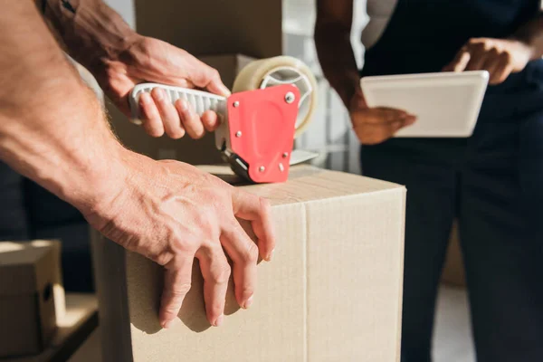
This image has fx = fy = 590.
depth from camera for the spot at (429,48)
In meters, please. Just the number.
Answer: 0.879
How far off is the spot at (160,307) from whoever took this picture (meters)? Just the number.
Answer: 0.558
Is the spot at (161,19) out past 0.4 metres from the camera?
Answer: Yes
